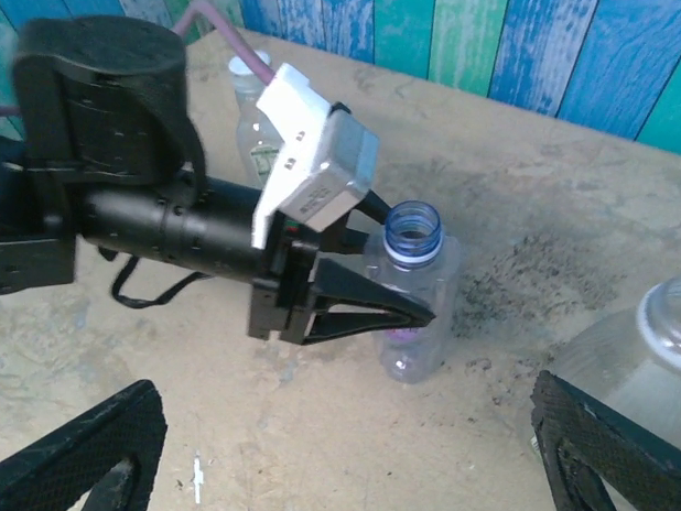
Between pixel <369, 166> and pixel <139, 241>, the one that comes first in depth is pixel <369, 166>.
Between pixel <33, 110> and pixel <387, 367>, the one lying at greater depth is pixel <387, 367>.
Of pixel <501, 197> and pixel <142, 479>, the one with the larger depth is pixel <501, 197>.
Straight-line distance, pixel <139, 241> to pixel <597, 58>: 52.1 cm.
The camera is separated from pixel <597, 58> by 48.6 cm.
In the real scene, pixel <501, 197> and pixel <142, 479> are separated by 45.5 cm, point to point.
